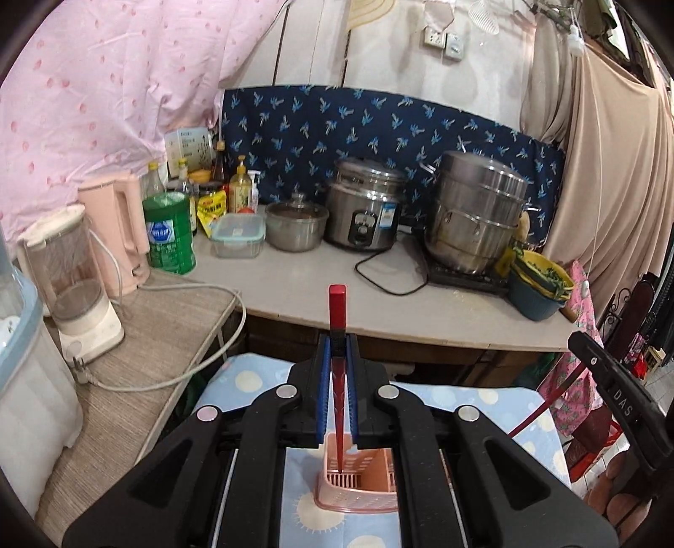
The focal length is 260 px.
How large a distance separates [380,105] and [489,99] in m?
0.517

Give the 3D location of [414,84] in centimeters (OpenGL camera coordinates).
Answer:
(30.6, 75.3, -80.2)

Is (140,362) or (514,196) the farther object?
(514,196)

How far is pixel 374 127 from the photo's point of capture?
820mm

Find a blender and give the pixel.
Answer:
(72, 291)

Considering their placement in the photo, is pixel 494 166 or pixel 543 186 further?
pixel 543 186

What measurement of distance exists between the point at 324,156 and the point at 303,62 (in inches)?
17.31

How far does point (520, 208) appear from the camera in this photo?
1.883 feet

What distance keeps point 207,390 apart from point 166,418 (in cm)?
11.0

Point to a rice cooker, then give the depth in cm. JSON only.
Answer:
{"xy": [365, 211], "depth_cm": 70.2}

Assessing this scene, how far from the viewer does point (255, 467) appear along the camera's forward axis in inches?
1.67

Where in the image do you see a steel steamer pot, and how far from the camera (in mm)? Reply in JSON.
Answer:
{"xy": [476, 211], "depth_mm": 583}

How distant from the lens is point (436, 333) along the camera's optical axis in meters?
0.519

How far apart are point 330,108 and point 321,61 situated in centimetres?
26.1

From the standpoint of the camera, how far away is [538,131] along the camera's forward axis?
73.3cm

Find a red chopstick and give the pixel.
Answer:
(337,312)

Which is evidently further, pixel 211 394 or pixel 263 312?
pixel 263 312

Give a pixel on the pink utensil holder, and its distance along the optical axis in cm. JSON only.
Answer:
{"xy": [358, 491], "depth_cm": 16.1}

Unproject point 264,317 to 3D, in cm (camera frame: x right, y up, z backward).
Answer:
(-15.1, -9.0, -51.1)

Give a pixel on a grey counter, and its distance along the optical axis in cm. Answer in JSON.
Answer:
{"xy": [320, 291], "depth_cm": 59.3}

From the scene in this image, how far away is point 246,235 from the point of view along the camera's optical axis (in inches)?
25.15

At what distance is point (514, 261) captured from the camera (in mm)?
655

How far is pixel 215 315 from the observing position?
43.1 cm
